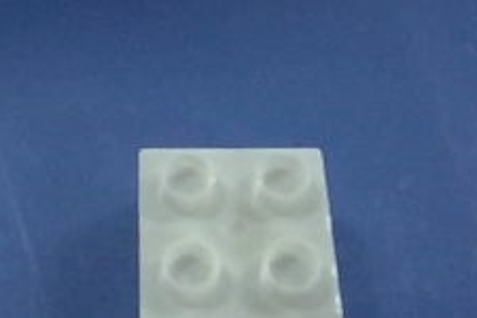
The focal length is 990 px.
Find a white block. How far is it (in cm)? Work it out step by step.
Pixel: (234, 219)
Opposite edges: (140, 255), (333, 255)
Apparent size = 333 - 140 = 193 px
True size: about 3.2 cm
Depth = focal length * true size / apparent size = 990 * 3.2 / 193 = 16.4 cm
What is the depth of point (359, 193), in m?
0.190
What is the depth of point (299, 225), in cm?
16.4
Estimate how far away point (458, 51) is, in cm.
20.8
